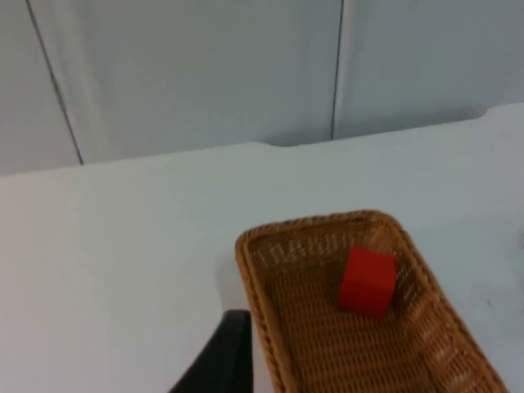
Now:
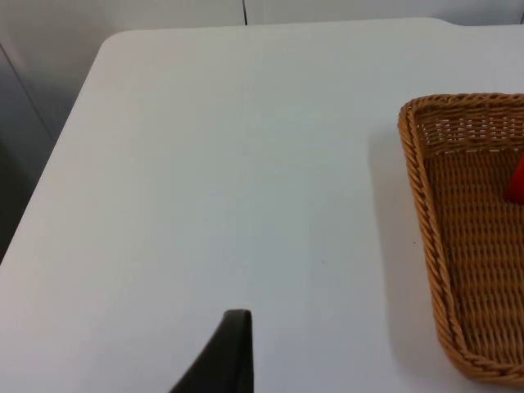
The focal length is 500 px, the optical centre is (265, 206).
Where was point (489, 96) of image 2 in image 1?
[310, 219]
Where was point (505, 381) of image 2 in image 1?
out of view
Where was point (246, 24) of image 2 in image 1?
[82, 164]
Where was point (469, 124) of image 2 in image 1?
[298, 245]
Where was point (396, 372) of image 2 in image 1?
out of view
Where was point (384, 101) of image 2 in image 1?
[225, 227]
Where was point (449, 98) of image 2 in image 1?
[277, 226]
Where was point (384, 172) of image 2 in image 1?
[232, 299]
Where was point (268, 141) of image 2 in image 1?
[116, 284]
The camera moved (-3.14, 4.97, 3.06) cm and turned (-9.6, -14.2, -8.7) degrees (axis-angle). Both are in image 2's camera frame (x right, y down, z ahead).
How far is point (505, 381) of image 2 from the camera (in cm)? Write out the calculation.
Same point in image 1: out of view, so can't triangulate
Estimated depth ~ 33.3 cm
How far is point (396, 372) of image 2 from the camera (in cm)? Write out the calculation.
Same point in image 1: out of view, so can't triangulate
Estimated depth ~ 39.3 cm
